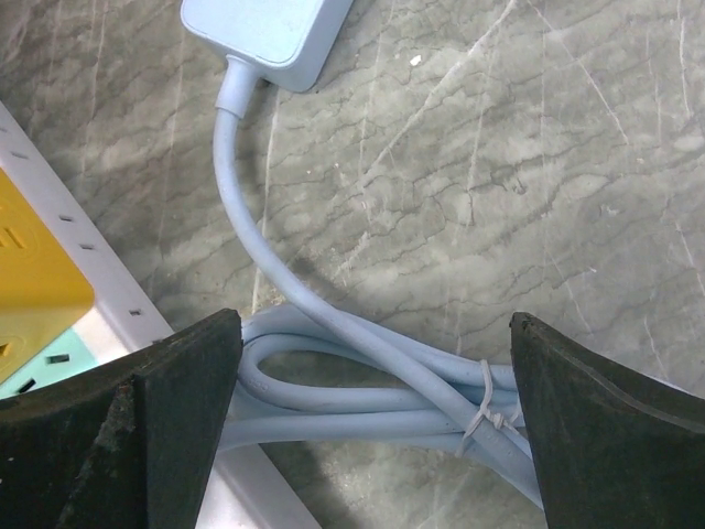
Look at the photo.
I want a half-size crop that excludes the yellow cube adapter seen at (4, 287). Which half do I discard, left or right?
left
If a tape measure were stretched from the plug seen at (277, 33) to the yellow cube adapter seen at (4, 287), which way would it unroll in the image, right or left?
left
